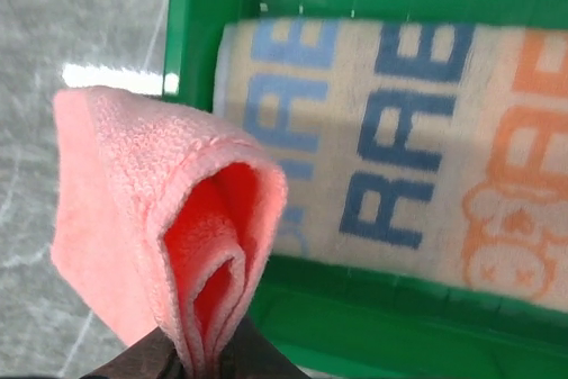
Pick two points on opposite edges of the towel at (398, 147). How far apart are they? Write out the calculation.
Actual span ≈ 12.2 cm
Endpoints: (393, 272), (403, 24)
Span in pixels = √((403 - 393)² + (272 - 24)²) = 248 px
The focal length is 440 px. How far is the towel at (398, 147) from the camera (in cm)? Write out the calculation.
Depth = focal length × actual span / span in pixels = 440 × 12.2 / 248 = 21.6 cm
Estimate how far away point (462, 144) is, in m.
0.210
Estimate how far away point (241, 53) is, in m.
0.223
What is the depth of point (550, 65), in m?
0.192
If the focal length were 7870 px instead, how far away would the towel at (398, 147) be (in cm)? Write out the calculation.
Depth = focal length × actual span / span in pixels = 7870 × 12.2 / 248 = 387.2 cm
